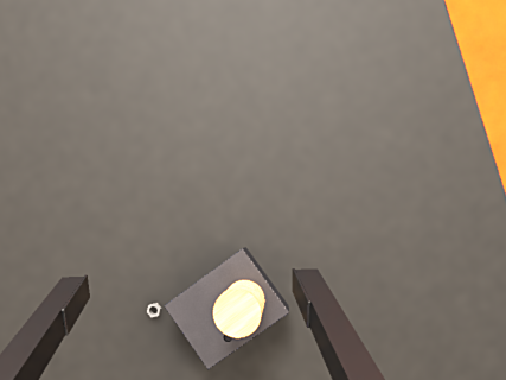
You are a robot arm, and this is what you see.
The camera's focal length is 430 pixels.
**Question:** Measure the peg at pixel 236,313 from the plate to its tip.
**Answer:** 2 inches.

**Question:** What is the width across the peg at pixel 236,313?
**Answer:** 1 inch.

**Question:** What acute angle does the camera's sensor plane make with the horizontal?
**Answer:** 7 degrees.

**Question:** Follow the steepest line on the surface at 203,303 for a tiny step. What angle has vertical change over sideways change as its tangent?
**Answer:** 0 degrees.

